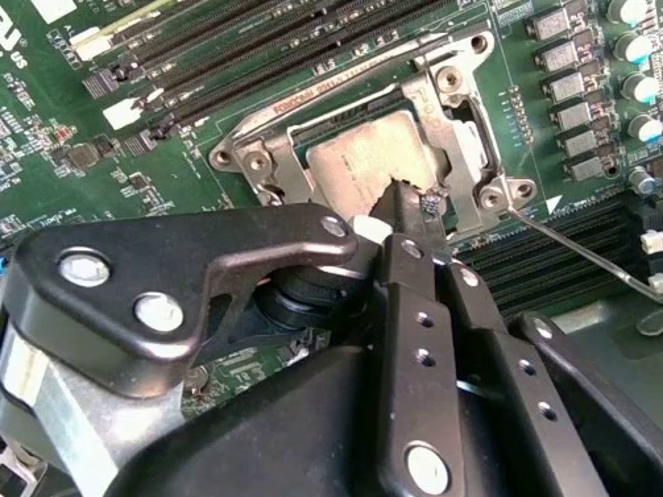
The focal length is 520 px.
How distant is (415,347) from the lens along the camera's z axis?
8.3 cm

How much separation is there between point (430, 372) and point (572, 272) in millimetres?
149

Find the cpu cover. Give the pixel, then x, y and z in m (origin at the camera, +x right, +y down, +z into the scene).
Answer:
[465, 112], at (0.045, -0.046, 0.173)

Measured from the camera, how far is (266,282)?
0.362 ft

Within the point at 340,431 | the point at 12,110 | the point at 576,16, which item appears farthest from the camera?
the point at 12,110

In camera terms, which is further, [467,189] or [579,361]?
[467,189]

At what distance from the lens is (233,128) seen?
0.18m

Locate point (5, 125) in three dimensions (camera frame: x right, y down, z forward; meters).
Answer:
(-0.110, -0.042, 0.183)

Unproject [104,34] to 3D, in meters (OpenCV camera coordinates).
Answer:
(-0.064, -0.061, 0.151)

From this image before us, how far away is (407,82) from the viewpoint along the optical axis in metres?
0.16

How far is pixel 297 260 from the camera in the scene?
101 mm

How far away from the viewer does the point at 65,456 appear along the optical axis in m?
0.07

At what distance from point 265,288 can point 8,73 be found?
128mm

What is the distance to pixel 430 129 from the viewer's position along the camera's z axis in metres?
0.17

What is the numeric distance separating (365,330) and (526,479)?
38 millimetres

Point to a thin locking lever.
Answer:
[604,265]

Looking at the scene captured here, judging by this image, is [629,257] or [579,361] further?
[629,257]

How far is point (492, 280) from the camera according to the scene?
0.676 ft

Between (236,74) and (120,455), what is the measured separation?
0.433ft
